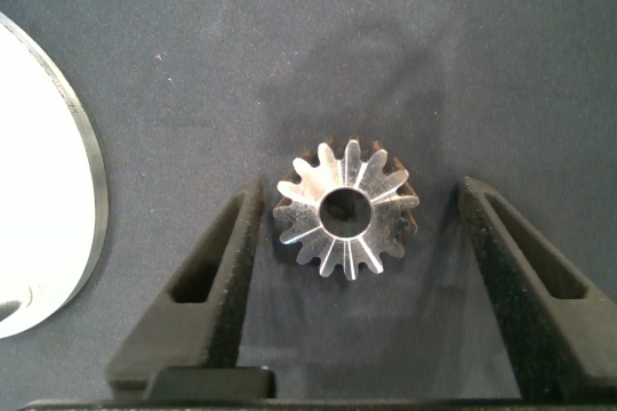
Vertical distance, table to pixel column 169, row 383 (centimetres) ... 8
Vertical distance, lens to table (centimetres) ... 13
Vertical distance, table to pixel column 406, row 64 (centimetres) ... 0
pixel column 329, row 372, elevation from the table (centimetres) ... 0
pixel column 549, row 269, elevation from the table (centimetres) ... 4
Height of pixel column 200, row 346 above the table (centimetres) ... 7
